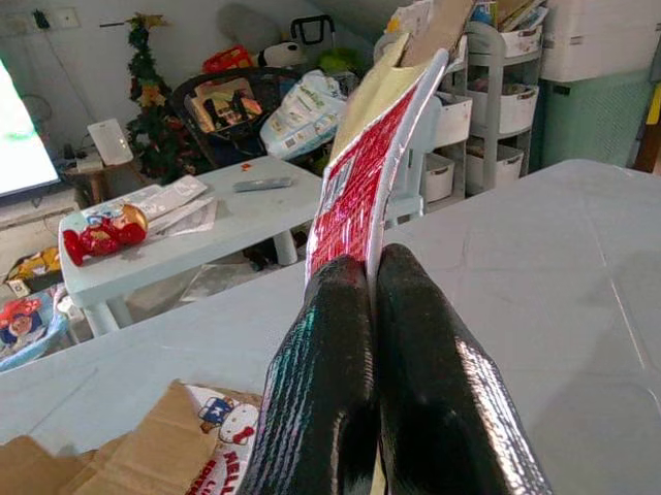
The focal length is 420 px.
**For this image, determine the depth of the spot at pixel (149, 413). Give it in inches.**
9.1 in

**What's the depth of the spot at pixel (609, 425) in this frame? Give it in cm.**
21.0 cm

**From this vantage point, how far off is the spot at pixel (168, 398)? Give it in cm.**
24.1 cm

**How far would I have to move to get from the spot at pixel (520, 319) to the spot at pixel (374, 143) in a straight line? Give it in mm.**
211 mm

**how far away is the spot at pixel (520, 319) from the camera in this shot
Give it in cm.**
28.4 cm

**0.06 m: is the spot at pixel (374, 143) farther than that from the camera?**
Yep

